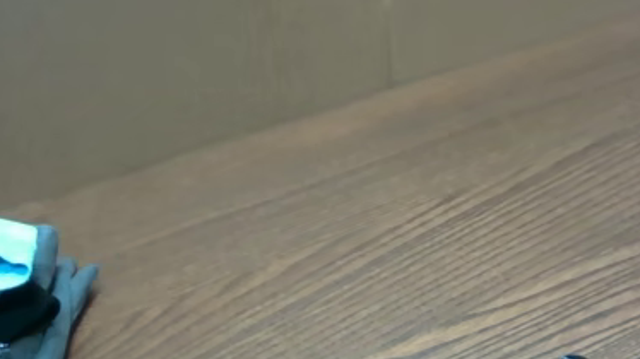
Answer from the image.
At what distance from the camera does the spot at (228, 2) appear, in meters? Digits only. 0.571
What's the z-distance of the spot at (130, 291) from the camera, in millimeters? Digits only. 412
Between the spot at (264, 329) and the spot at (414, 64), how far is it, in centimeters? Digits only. 44.4
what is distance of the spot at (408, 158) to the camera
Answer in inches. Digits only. 20.9
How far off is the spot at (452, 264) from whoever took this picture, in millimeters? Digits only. 390
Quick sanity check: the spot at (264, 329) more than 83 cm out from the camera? No
